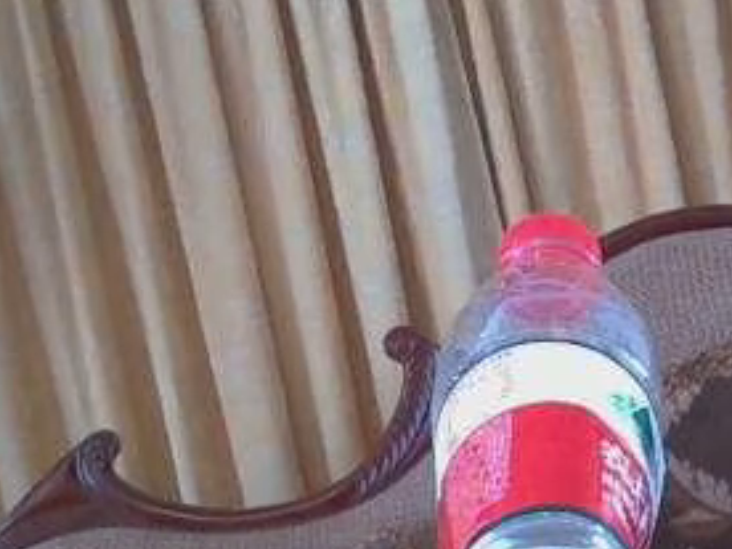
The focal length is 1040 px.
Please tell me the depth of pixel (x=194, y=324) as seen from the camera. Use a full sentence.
From the viewpoint of this photo, pixel (x=194, y=324) is 235.3 cm away.
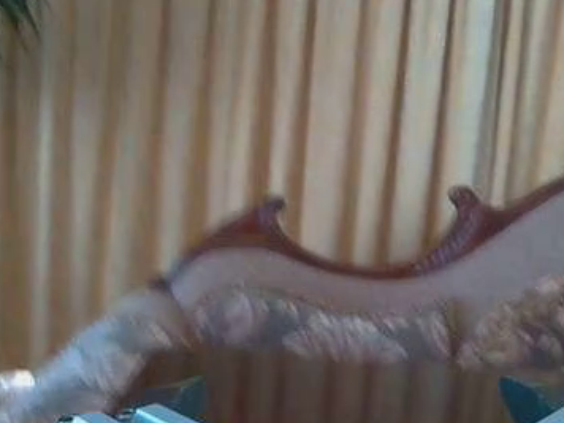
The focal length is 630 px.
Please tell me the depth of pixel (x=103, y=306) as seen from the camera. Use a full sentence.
From the viewpoint of this photo, pixel (x=103, y=306) is 235.5 cm away.
